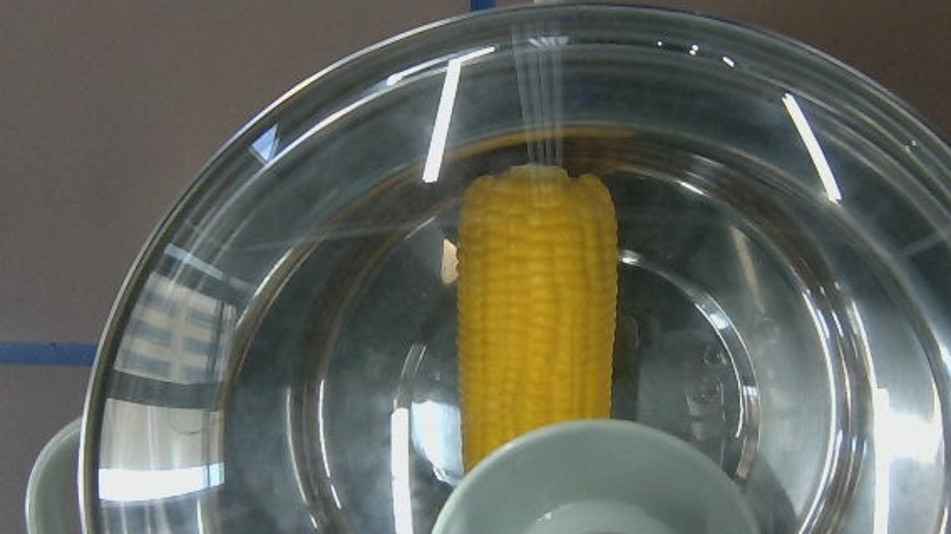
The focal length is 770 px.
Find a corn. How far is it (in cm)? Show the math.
Pixel: (538, 246)
Endpoints: (459, 316), (615, 316)
Span in the image = 615 - 459 = 156 px
True span ≈ 4.9 cm
Depth = focal length · true span / span in the image = 770 · 4.9 / 156 = 24.2 cm
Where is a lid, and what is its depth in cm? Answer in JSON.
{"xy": [843, 323], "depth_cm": 25.4}
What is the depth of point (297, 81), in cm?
31.9
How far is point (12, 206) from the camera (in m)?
0.332
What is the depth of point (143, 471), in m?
0.200
